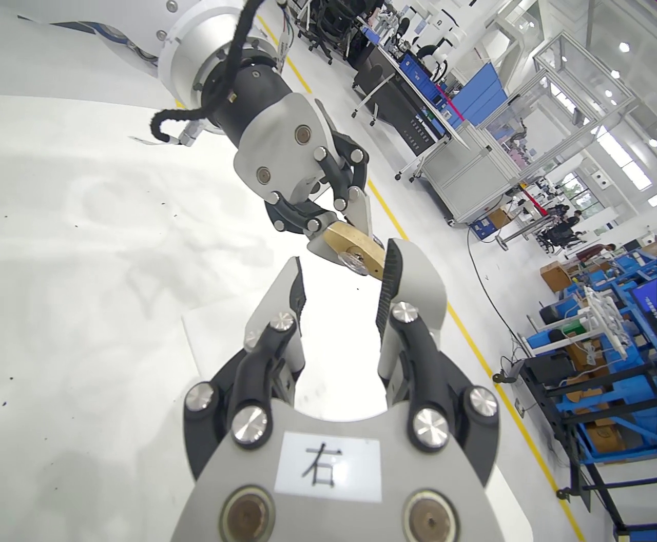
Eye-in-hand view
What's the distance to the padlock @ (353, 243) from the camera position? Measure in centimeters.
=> Roughly 16.3cm from the viewpoint.
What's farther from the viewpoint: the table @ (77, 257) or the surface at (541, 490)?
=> The surface at (541, 490) is deeper.
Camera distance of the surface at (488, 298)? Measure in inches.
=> The surface at (488, 298) sits about 107.1in away.
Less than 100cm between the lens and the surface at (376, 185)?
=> no
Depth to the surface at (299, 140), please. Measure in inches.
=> Estimated at 6.2in.
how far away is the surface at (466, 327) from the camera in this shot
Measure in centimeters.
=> Depth: 212.9cm.
